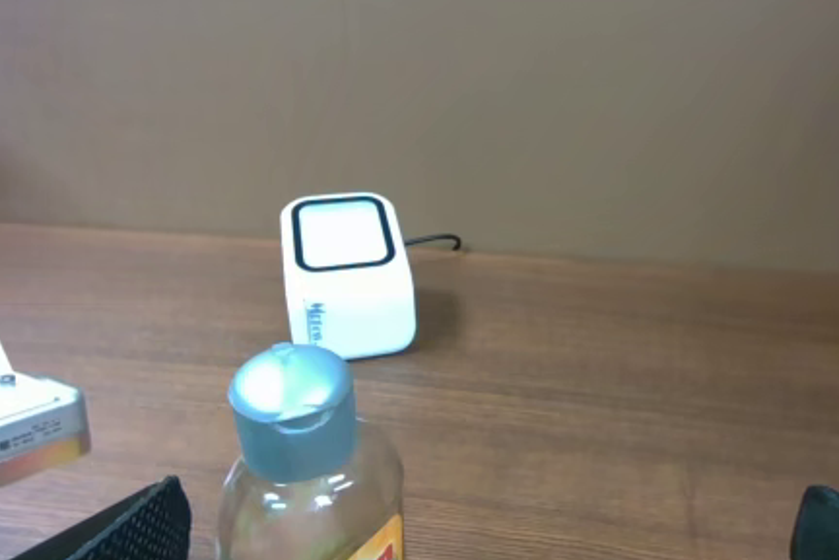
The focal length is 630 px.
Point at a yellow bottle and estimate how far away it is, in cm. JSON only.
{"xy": [313, 500], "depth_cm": 16.3}
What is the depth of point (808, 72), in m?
0.517
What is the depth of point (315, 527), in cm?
16.3
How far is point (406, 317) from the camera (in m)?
0.462
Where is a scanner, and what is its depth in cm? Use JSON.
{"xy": [348, 277], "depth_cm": 45.0}
